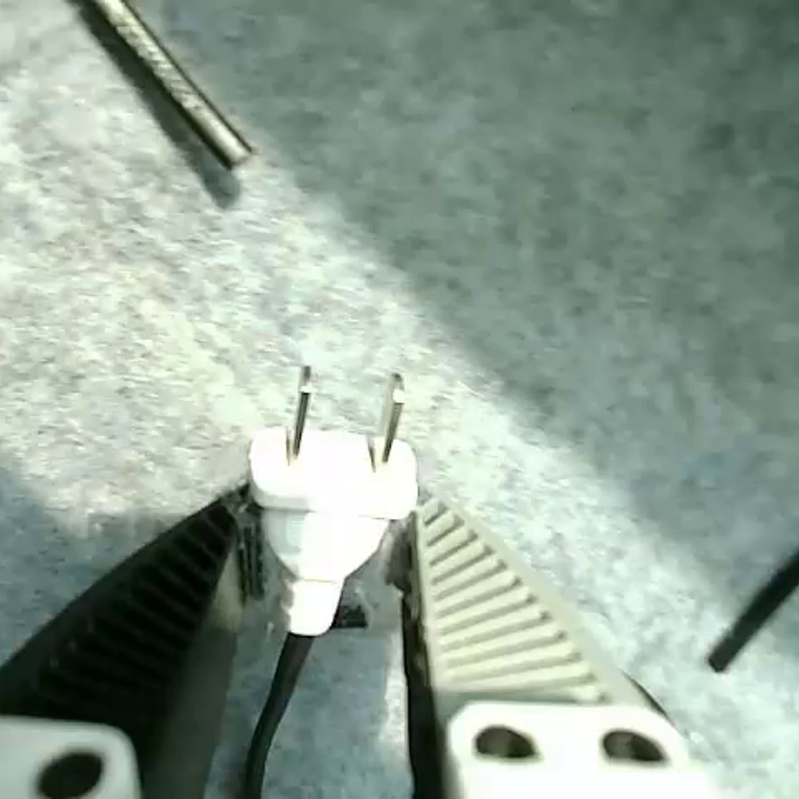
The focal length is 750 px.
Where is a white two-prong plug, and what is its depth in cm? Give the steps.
Pixel: (332, 490)
Edge pixels: (261, 509), (416, 483)
Size in pixels = sqrt((416 - 261)^2 + (509 - 483)^2) = 157 px
Actual size: about 2.4 cm
Depth = focal length * actual size / size in pixels = 750 * 2.4 / 157 = 11.5 cm
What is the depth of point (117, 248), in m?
0.137
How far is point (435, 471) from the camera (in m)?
0.157
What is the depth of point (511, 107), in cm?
13.3
